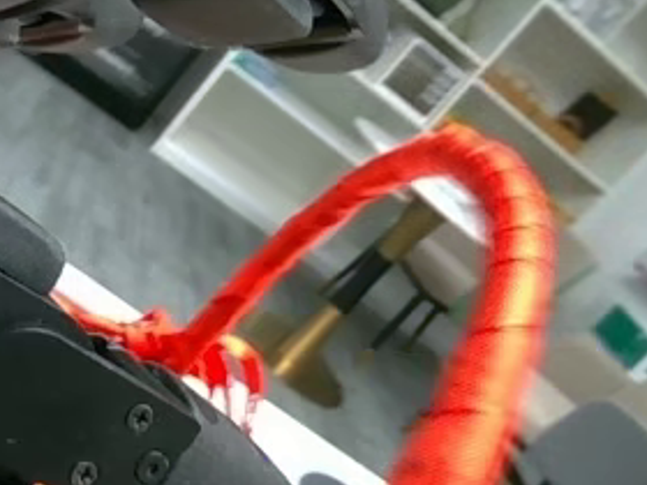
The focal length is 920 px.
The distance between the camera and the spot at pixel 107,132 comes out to 10.8 feet.
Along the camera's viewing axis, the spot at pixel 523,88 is 12.7 feet out.
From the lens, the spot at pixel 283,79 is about 11.6 feet away.
